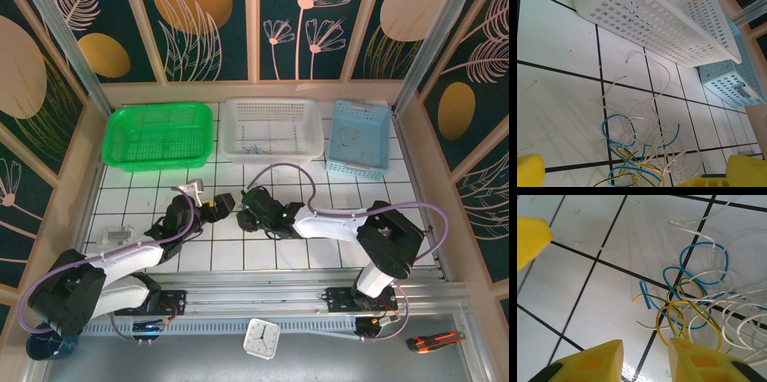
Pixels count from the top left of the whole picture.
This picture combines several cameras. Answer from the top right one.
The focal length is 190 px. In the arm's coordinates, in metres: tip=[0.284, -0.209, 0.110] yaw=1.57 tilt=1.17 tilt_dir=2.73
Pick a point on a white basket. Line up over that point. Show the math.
White basket: pixel (670, 25)
Where the gripper would land: (553, 180)
Gap right in the picture ≈ 0.082 m
Gap up in the picture ≈ 0.191 m
Picture right, in the arm's axes = (cos(yaw), sin(yaw)) = (cos(1.57), sin(1.57)) = (0.001, 1.000)
Picture up, in the arm's axes = (-sin(yaw), cos(yaw)) = (-1.000, 0.001)
Move = gap right · picture right + gap up · picture up = 0.082 · (0.001, 1.000) + 0.191 · (-1.000, 0.001) = (-0.191, 0.082) m
Goal = tip + move = (0.284, -0.209) + (-0.191, 0.082) = (0.093, -0.127) m
Distance to move = √((-0.191)² + 0.082²) = 0.208 m
Lined up to begin with (within 0.02 m)? 0.208 ≥ 0.02, so no
